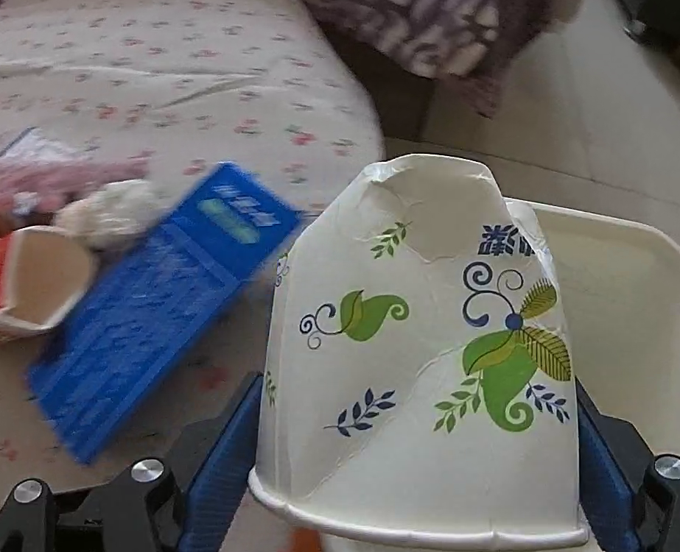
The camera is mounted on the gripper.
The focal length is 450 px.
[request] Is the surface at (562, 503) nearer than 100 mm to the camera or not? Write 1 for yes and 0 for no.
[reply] 1
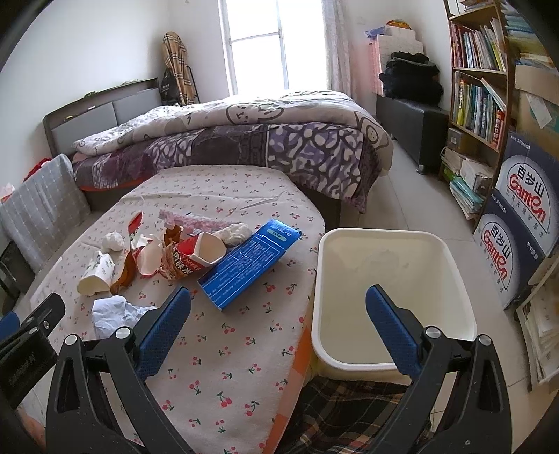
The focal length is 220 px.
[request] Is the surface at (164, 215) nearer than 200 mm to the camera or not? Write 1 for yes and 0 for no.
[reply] 0
